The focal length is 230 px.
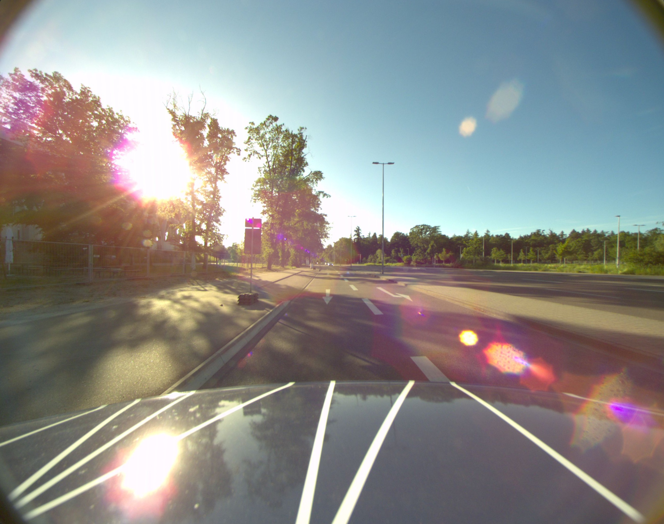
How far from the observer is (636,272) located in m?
19.4

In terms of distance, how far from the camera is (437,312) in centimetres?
723

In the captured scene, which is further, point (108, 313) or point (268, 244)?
point (268, 244)

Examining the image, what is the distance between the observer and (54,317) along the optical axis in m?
6.13

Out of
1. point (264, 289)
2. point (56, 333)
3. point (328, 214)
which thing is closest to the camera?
point (56, 333)

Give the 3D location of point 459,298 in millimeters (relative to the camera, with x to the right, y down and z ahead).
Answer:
(4777, 1296, 8829)

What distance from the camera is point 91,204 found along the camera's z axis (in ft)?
69.5

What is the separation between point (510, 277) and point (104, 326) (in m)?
25.0

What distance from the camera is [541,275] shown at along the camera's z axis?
20591 millimetres

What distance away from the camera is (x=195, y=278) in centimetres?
1777

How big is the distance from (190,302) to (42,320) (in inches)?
137

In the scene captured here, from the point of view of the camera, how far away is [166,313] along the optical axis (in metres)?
6.90

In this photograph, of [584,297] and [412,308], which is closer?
[412,308]

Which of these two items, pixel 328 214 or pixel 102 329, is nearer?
pixel 102 329

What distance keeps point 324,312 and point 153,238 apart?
33705 mm

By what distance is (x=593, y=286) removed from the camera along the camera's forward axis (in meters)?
12.6

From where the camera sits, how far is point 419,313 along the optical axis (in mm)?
7159

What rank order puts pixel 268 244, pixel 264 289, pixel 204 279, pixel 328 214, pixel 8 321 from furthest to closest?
pixel 328 214
pixel 268 244
pixel 204 279
pixel 264 289
pixel 8 321

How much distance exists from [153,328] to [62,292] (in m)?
8.26

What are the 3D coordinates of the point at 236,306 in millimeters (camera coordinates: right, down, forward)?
(-3368, 1463, 8090)

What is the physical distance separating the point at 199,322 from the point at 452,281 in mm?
16475

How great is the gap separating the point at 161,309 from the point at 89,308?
7.47 feet

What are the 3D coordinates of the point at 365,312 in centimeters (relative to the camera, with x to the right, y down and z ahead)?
(105, 157, 764)
